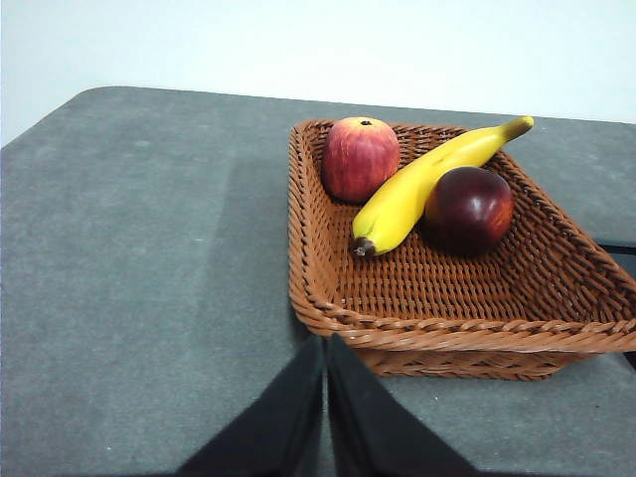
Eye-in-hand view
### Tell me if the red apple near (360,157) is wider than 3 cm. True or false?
True.

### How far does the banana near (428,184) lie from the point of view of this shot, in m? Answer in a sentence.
The depth of the banana near (428,184) is 0.371 m.

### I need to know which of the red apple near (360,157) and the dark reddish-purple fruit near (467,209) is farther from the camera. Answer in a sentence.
Of the red apple near (360,157) and the dark reddish-purple fruit near (467,209), the one farther from the camera is the red apple.

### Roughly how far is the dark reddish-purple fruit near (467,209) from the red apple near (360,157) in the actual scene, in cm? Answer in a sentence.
The dark reddish-purple fruit near (467,209) and the red apple near (360,157) are 10.2 cm apart.

